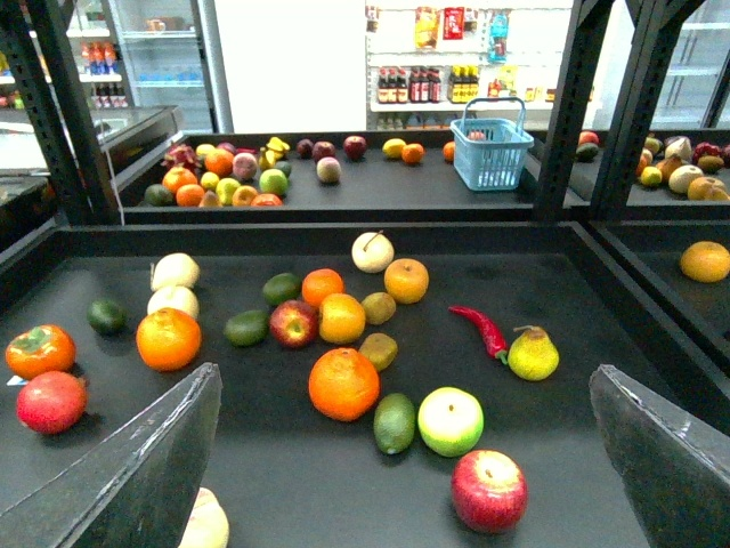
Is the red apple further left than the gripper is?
No.
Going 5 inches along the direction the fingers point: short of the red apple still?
Yes.
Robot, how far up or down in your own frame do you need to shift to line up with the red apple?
Down 14.1 inches.
